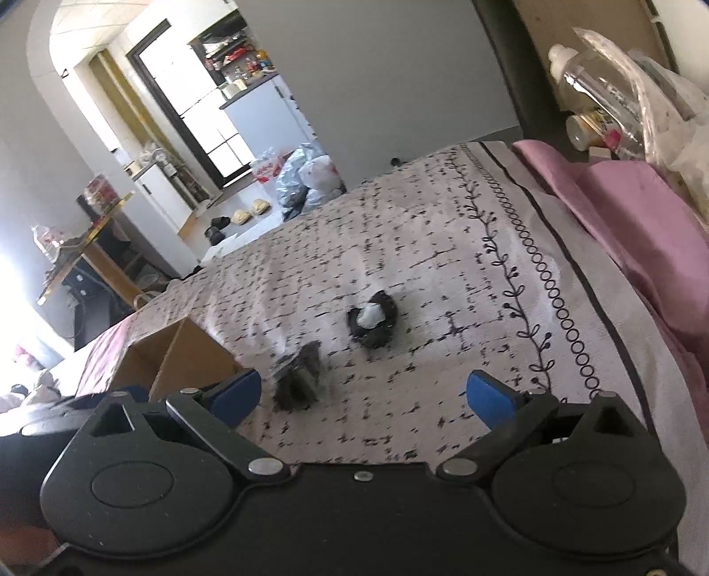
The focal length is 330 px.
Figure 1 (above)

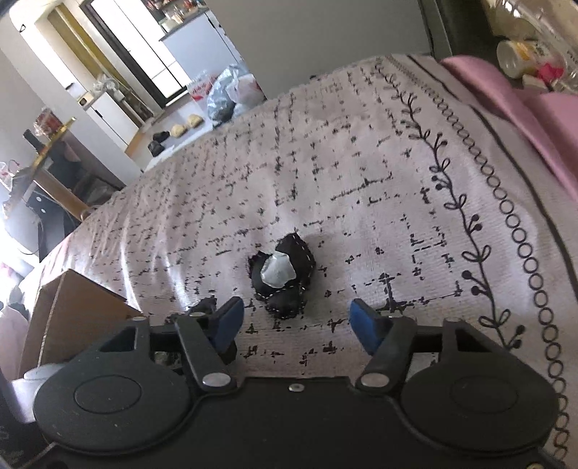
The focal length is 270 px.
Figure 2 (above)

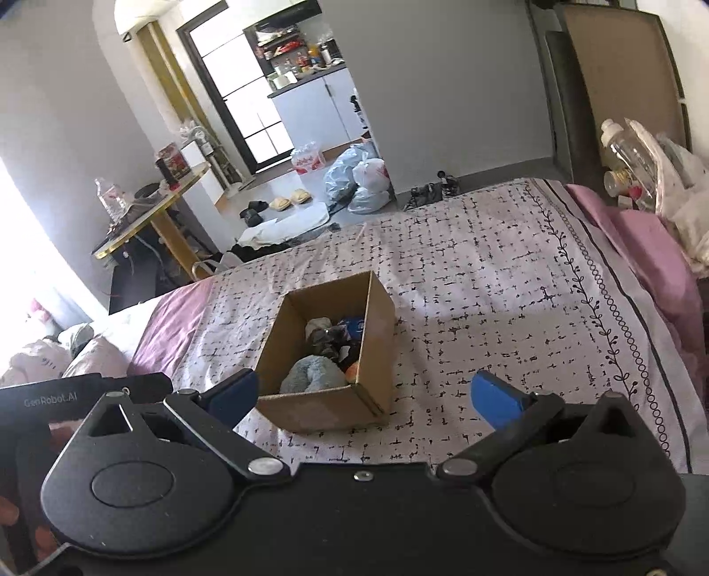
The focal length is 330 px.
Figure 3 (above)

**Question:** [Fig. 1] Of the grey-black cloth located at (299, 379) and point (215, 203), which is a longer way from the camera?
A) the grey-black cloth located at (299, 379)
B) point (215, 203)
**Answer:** B

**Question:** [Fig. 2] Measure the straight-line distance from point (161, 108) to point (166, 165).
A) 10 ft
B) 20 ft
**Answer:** A

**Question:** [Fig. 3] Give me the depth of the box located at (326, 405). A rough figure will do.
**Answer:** 1 ft.

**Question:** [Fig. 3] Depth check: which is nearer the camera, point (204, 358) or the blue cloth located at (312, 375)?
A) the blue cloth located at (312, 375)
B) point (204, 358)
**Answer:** A

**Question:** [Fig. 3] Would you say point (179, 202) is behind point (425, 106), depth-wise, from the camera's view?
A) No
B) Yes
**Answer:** B

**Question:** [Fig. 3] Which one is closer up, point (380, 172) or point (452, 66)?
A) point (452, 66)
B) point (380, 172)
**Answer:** A

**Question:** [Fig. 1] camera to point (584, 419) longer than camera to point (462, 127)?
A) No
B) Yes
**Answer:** A

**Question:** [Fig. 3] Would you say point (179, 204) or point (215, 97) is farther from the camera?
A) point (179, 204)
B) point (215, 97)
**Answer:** B

